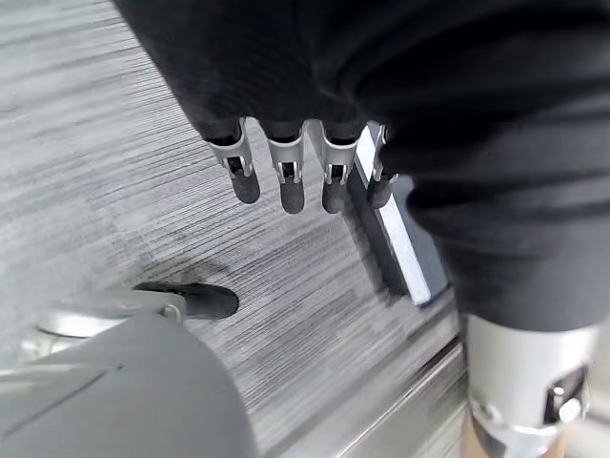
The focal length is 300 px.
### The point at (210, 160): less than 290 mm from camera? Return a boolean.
False

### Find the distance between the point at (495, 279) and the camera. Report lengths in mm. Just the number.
76

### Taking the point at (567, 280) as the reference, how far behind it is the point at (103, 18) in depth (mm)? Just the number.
443

